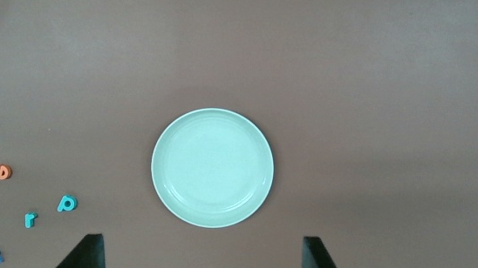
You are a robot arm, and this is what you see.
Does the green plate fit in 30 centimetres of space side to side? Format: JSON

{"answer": true}

